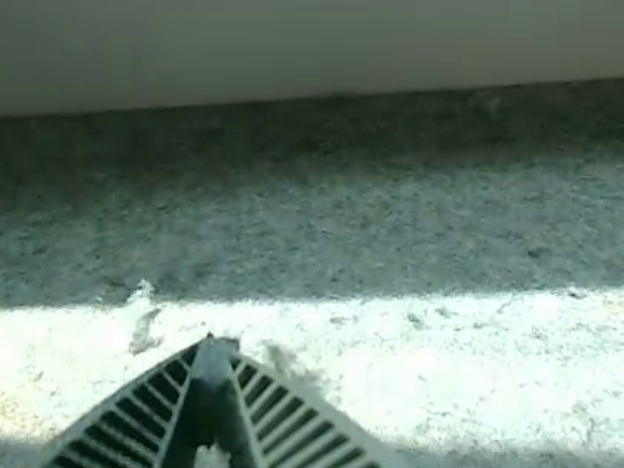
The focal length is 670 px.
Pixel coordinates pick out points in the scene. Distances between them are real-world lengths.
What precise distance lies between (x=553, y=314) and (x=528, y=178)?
0.108 m

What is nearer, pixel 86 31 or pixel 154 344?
pixel 154 344

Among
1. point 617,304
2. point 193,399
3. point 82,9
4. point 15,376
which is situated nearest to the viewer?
point 193,399

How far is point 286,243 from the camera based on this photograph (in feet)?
1.115

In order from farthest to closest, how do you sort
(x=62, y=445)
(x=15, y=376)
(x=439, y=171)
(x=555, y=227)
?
(x=439, y=171), (x=555, y=227), (x=15, y=376), (x=62, y=445)

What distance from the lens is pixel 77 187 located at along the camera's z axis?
39.0cm

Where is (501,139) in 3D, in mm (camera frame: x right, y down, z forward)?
(113, -56, 415)

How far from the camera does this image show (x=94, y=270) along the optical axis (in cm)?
32.8

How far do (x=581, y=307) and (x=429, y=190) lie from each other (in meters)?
0.107

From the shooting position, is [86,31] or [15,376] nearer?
[15,376]

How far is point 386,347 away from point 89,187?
0.209 m

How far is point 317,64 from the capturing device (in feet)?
1.502

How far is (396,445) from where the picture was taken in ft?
0.800

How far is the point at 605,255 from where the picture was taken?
12.85 inches

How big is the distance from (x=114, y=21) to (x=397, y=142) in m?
0.201

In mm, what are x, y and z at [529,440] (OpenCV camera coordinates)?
(77, 74, 246)

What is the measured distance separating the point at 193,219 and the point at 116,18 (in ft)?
0.542

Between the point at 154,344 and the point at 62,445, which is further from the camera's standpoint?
the point at 154,344

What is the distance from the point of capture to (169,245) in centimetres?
34.2

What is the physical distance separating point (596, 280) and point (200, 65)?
28.1 cm

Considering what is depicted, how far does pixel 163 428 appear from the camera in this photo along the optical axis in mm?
105

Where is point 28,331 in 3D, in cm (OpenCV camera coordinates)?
(-12.9, 4.4, 29.4)

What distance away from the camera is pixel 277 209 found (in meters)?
0.365
